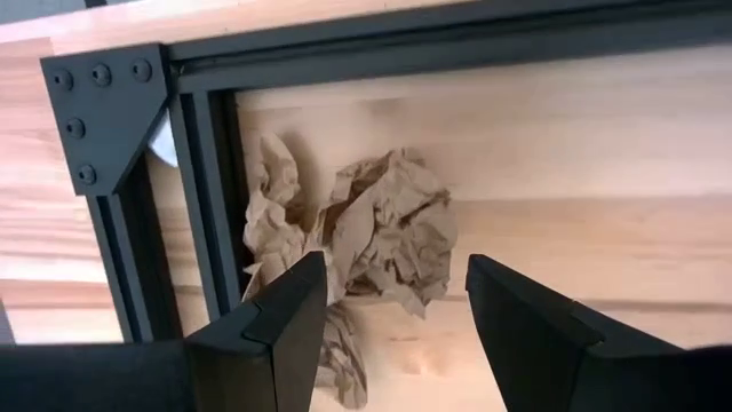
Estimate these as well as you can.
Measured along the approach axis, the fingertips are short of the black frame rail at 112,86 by 6.3 cm.
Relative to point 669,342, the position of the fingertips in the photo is higher.
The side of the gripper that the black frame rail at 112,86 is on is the left.
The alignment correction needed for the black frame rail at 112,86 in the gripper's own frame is 11.6 cm left and 5.1 cm up.
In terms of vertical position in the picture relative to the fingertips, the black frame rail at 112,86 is further up.
